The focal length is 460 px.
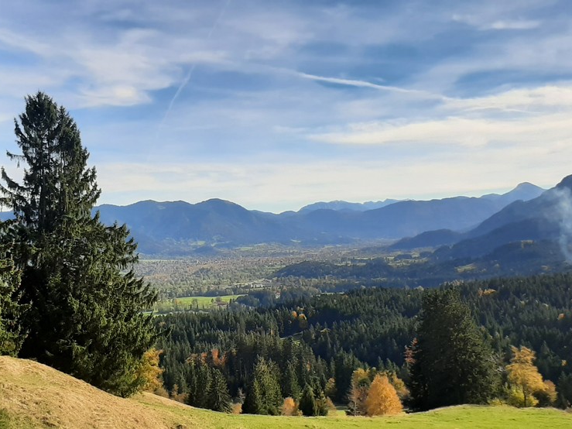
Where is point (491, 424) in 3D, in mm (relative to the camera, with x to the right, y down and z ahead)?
(14479, 15171, 35530)

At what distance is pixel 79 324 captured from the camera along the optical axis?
82.7 feet

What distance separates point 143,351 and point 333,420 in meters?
13.8

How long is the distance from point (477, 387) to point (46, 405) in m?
50.7

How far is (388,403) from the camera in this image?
71689 millimetres

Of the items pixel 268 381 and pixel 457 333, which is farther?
pixel 268 381

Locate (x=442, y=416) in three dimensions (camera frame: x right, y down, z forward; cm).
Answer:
(1188, 1578, 3779)

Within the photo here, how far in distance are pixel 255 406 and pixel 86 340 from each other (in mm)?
45248

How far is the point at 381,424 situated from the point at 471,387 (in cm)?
2644

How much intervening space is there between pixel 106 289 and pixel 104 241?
308 cm

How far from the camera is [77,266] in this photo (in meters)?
27.0

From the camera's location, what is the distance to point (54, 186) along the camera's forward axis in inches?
1078

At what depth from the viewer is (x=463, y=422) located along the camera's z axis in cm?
3586

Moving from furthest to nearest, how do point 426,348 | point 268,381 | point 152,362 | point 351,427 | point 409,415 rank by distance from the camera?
point 268,381
point 426,348
point 152,362
point 409,415
point 351,427

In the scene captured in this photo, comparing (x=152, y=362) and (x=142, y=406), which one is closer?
(x=142, y=406)

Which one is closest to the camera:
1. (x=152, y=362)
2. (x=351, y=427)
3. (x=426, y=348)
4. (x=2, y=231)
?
(x=2, y=231)

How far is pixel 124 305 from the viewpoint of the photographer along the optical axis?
91.3ft

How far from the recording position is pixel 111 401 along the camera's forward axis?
18820 mm

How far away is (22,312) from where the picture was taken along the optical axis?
2442cm

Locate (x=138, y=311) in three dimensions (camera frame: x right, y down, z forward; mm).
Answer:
(-9931, 6518, 29429)

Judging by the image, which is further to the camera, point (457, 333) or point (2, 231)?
point (457, 333)

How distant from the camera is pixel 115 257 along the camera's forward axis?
94.5 ft

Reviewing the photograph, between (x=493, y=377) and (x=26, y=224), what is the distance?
53390mm
